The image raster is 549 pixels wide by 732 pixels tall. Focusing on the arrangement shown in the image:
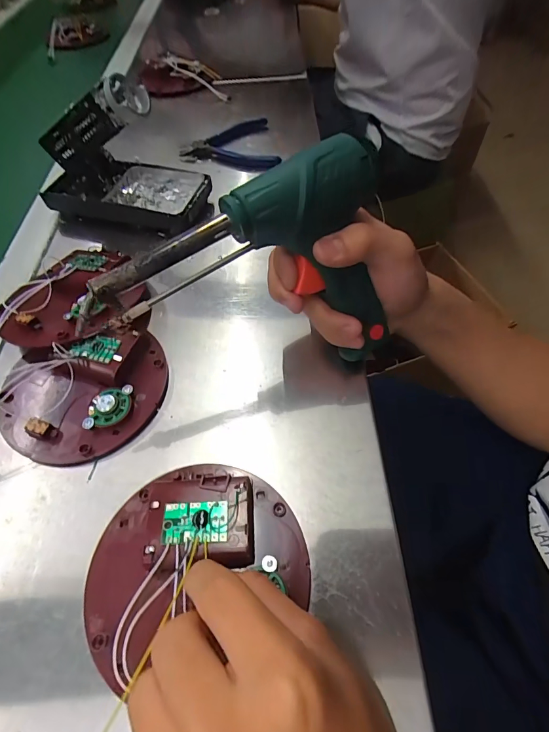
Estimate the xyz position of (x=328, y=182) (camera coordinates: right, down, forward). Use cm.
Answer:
(3.0, -10.4, 21.1)

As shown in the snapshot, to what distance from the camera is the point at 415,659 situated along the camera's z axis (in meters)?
0.299

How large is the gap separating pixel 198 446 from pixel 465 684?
287 millimetres

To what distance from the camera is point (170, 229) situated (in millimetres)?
383

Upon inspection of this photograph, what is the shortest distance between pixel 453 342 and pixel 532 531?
0.571ft

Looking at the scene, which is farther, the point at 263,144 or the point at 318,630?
the point at 263,144

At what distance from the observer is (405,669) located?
0.296 m

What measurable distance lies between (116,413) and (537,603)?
344 mm

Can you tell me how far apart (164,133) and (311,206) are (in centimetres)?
63.2

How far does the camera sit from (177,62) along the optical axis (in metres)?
0.627

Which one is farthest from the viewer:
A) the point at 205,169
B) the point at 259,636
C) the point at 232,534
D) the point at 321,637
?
the point at 205,169

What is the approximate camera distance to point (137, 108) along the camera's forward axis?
0.344m

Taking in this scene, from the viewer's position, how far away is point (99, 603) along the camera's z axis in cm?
20.4

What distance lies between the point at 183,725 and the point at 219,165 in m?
0.505

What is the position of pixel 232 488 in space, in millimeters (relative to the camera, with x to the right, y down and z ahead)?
(-25, 72, 220)

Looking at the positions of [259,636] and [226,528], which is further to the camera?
[226,528]

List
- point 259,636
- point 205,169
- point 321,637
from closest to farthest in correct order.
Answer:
point 259,636
point 321,637
point 205,169

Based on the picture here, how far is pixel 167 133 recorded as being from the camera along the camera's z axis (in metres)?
0.692

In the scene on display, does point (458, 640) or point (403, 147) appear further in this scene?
point (403, 147)

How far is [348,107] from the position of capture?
0.802 meters

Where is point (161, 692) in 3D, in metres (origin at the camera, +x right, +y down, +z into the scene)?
(-0.041, 0.118, 0.135)

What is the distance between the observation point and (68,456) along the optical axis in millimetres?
251

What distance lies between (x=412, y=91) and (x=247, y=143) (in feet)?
1.253
